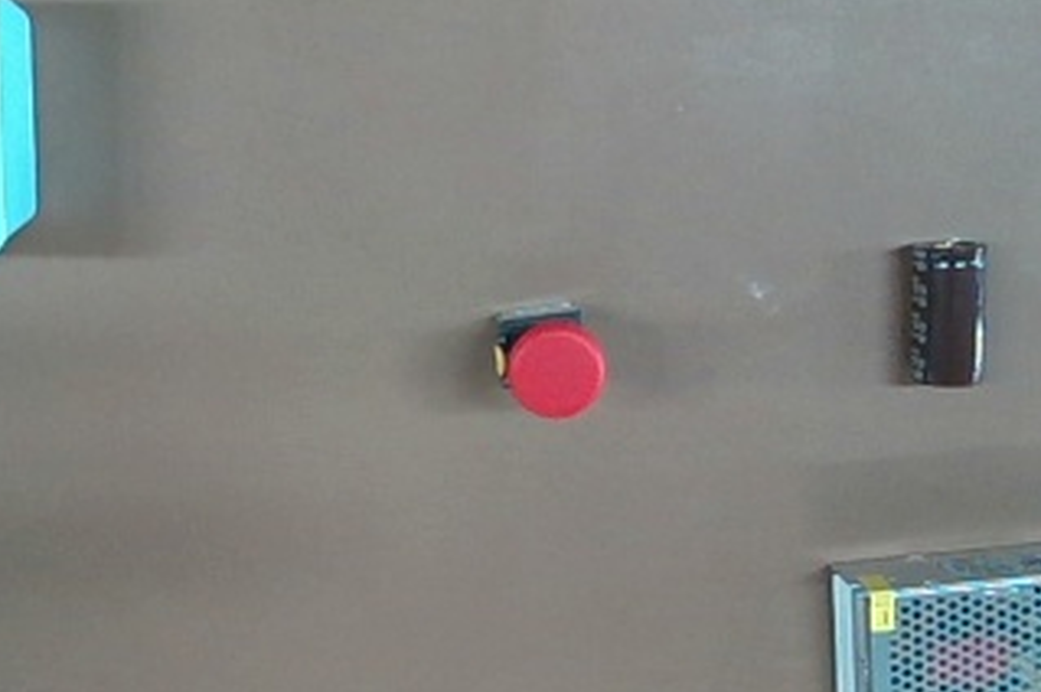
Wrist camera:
How broad is the red button at (556, 360)? Give it in inches.
The red button at (556, 360): about 1.5 in.
Estimate depth: the red button at (556, 360). Give it in inches.
Approximately 19.5 in.
